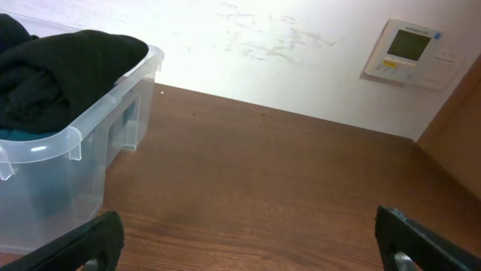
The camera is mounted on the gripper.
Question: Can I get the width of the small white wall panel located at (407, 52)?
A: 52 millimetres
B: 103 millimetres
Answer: A

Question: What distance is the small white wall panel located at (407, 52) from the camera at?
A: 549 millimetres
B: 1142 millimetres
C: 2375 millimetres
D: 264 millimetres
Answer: A

